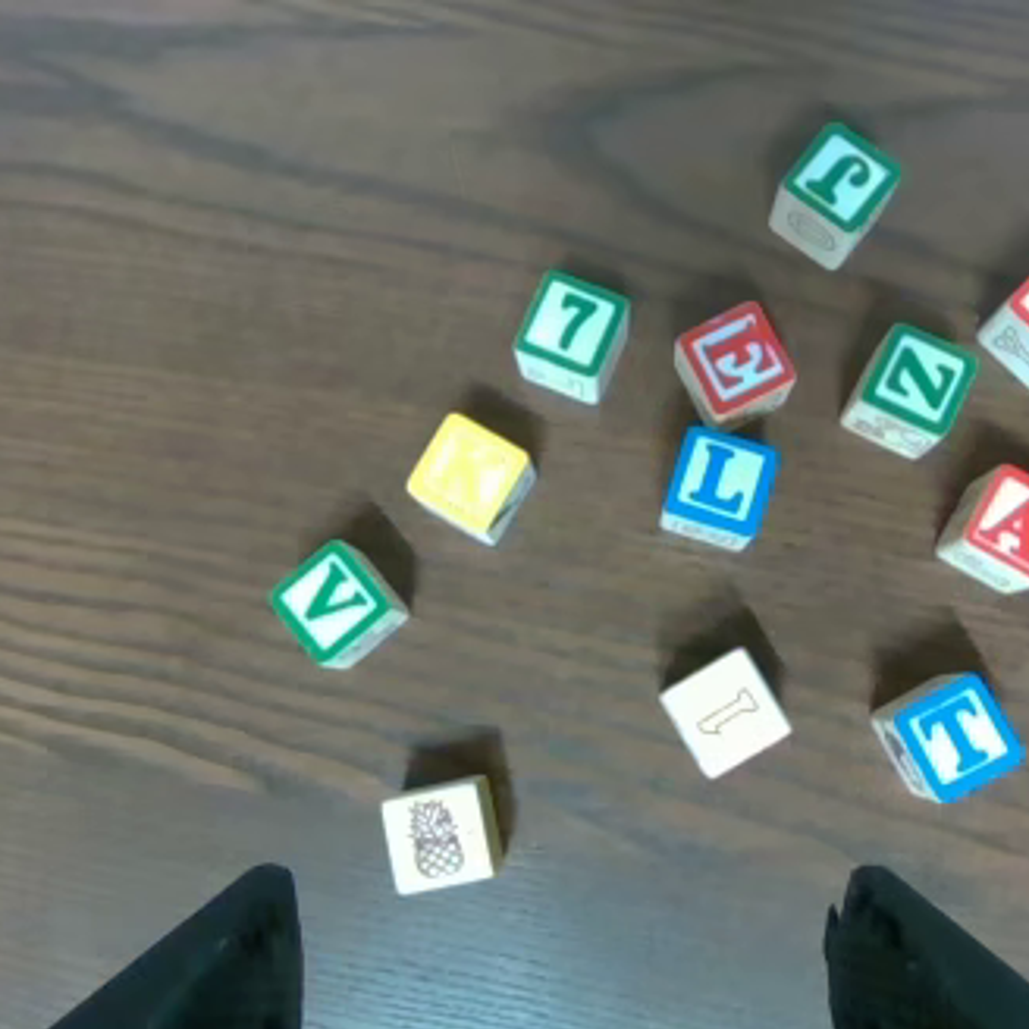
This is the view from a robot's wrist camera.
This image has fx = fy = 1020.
Looking at the pineapple-print cube located at (440, 820), how wide is it, in inches? Number only.
Answer:
1.4
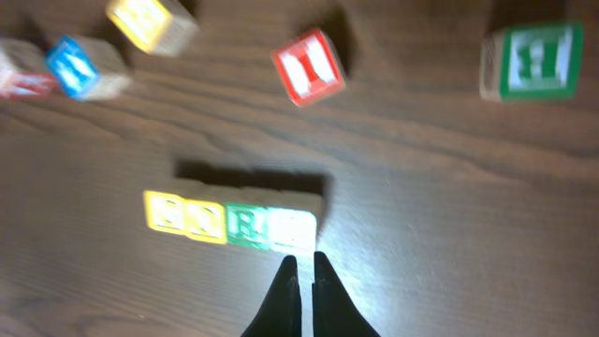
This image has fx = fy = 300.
Looking at the red block located at (306, 62), how wide is it, in inches? Number only.
Answer:
1.2
